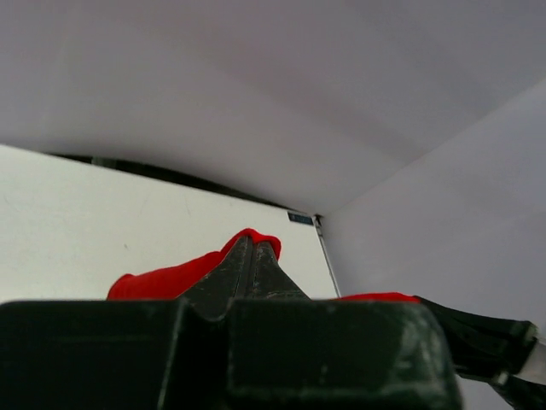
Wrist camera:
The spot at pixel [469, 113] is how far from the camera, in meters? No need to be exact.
0.77
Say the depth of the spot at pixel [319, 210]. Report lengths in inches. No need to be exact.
43
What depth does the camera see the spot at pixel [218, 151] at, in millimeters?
763
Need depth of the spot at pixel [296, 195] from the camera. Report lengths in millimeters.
988
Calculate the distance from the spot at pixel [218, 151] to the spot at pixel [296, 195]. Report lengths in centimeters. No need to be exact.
31
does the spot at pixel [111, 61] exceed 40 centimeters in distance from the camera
Yes
